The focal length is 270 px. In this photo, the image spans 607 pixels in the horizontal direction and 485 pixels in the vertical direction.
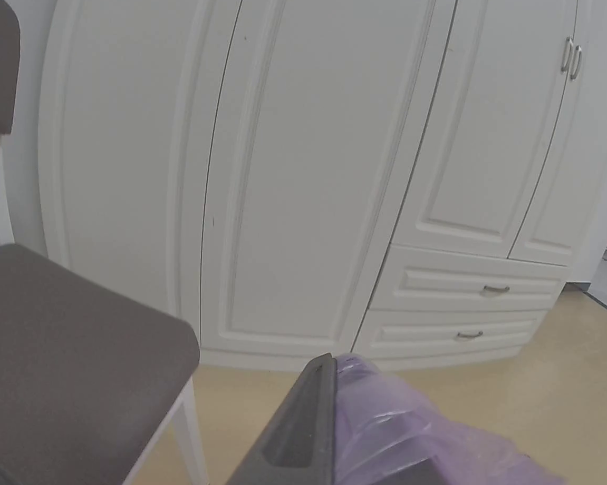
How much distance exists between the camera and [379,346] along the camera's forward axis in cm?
73.6

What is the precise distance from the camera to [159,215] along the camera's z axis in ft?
1.702

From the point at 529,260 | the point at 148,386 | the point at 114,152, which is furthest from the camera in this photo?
the point at 529,260

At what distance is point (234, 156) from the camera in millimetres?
485

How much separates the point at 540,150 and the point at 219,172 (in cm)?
77.6

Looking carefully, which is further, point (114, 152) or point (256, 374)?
point (256, 374)

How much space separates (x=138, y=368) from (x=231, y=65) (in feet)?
1.516

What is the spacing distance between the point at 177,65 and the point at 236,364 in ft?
2.354

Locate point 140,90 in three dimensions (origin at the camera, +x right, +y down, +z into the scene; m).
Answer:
(-0.303, -0.267, 0.415)

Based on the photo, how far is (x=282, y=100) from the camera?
449mm

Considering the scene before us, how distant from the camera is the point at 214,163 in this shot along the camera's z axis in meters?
0.487

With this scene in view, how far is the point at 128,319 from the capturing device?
253 mm

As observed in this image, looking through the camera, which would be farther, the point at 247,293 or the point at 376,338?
the point at 376,338

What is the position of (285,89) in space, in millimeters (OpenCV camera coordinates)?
(-38, -268, 441)

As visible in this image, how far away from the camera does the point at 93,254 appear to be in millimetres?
541

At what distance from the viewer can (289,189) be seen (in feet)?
1.709

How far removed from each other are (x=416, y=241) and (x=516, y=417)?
2.283 feet

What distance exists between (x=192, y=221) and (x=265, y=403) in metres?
0.482

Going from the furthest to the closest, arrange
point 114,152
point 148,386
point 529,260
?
point 529,260, point 114,152, point 148,386

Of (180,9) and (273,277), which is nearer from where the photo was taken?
(180,9)

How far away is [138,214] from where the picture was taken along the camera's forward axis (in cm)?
51.4

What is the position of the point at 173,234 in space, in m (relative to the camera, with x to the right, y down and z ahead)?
(-0.267, -0.015, 0.539)

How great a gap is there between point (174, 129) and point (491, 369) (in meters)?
1.222
